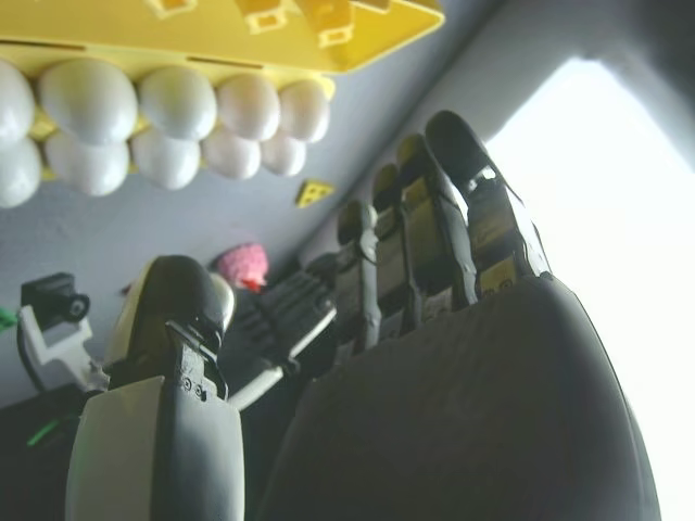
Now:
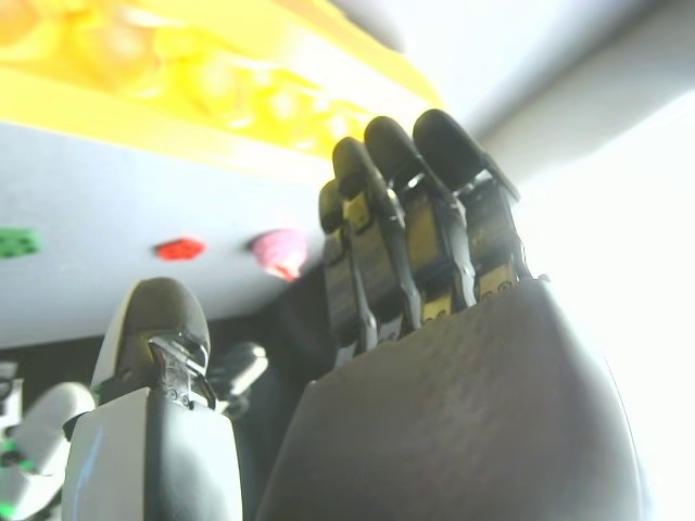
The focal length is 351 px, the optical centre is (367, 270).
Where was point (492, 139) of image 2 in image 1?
[413, 122]
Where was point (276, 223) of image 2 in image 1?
[231, 242]
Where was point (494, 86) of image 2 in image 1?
[393, 79]
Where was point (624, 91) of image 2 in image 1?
[516, 60]
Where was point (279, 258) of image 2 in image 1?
[244, 274]
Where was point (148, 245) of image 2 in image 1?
[116, 291]
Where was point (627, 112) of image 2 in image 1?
[521, 81]
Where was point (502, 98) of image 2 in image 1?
[406, 86]
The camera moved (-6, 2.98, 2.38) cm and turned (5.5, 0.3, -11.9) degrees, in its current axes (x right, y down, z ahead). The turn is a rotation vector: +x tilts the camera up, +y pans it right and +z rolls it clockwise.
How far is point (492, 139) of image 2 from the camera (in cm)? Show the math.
Match in image 1: (413, 122)
Lens distortion: small
Without the rotation = (413, 122) rotated by (-5.5, -0.3, 11.9) degrees = (435, 172)
Disparity in x = 435 - 492 = -57 px
Pixels from centre = 435 - 367 = 68 px
Depth = (focal length × move right - pixels from centre × move ahead) / disparity = (351 × (-6) - 68 × 2.38) / (-57) = (-2106 - 161.84) / (-57) = -2267.84 / (-57) = 39.8 cm
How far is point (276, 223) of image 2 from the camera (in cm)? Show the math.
Match in image 1: (231, 242)
Lens distortion: small
Without the rotation = (231, 242) rotated by (-5.5, -0.3, 11.9) degrees = (235, 248)
Disparity in x = 235 - 276 = -41 px
Pixels from centre = 235 - 367 = -132 px
Depth = (focal length × move right - pixels from centre × move ahead) / disparity = (351 × (-6) - (-132) × 2.38) / (-41) = (-2106 - (-314.16)) / (-41) = -1791.84 / (-41) = 43.7 cm
